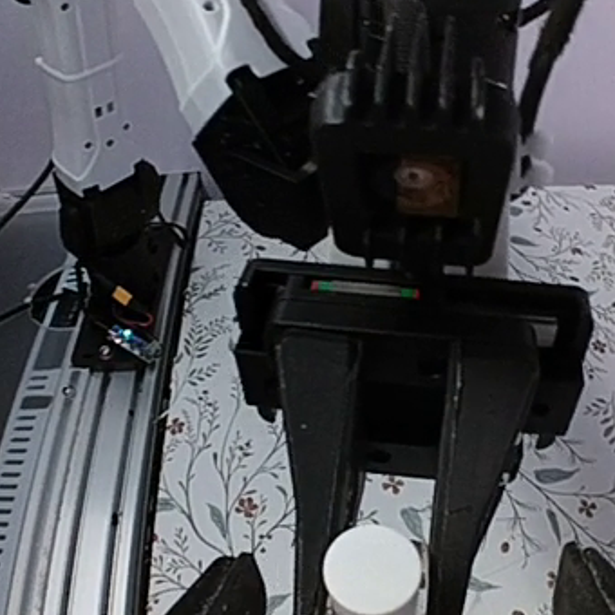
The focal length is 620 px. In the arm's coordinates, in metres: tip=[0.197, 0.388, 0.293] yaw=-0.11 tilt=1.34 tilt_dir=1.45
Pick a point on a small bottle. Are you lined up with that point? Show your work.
Small bottle: pixel (371, 568)
Spot straight below the gripper: (404, 582)
Error right in the image ~ -0.006 m
Error up in the image ~ -0.002 m
Image right, in the arm's axes = (cos(yaw), sin(yaw)) = (cos(-0.11), sin(-0.11)) = (0.994, -0.110)
Image up, in the arm's axes = (-sin(yaw), cos(yaw)) = (0.110, 0.994)
Move = error right * image right + error up * image up = -0.006 * (0.994, -0.110) + (-0.002) * (0.110, 0.994) = (-0.006, -0.001) m
New position = tip + move = (0.197, 0.388) + (-0.006, -0.001) = (0.191, 0.387) m
Length of the move = sqrt((-0.006)**2 + (-0.001)**2) = 0.006 m
Lined up (within 0.02 m)? 0.006 < 0.02, so yes
